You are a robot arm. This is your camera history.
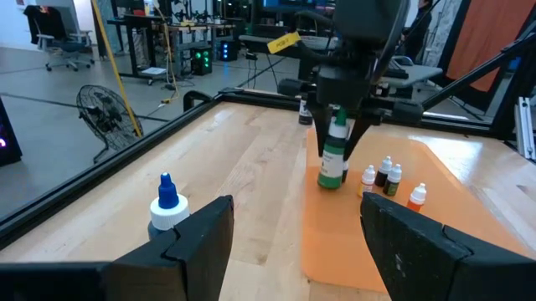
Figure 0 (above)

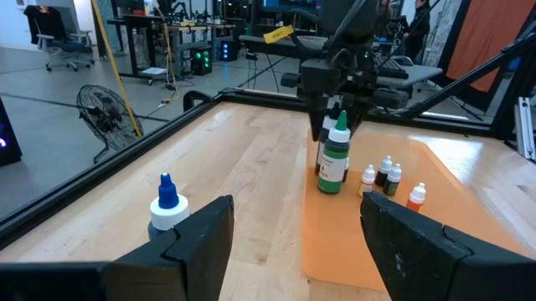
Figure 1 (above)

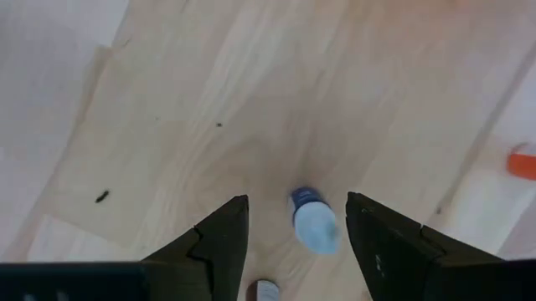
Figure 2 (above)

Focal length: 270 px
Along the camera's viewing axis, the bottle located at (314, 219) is 4.8 inches out.
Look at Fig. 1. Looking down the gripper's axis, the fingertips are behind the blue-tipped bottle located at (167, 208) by 2.8 inches.
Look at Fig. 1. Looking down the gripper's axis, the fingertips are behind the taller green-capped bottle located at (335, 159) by 9.8 inches.
